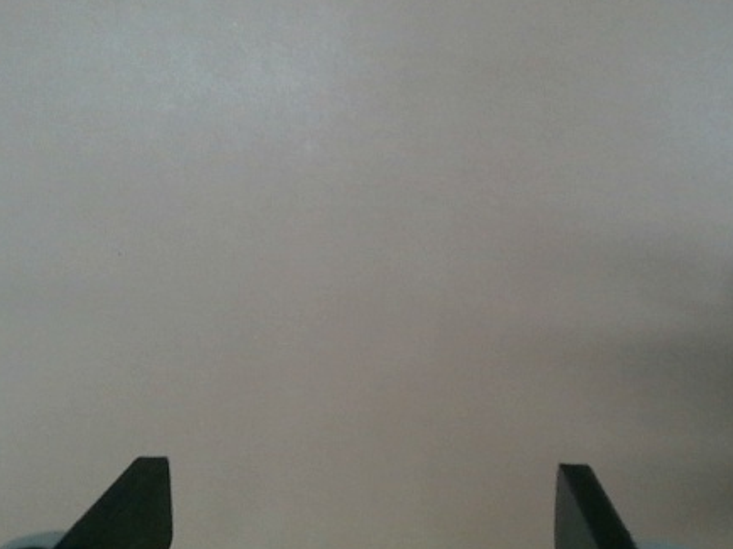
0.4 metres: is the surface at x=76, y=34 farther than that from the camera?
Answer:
Yes
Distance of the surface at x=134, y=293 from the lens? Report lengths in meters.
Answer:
Maybe 0.687 metres.
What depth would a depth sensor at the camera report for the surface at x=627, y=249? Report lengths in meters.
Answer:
Looks like 0.620 metres.
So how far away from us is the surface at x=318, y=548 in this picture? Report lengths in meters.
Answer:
Estimated at 0.710 metres.
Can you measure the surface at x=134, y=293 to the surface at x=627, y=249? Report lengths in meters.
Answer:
They're about 0.497 metres apart.
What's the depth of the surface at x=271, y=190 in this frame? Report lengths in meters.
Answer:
0.652 metres or so.
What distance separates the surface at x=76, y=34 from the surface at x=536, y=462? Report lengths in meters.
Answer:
Straight line: 0.626 metres.
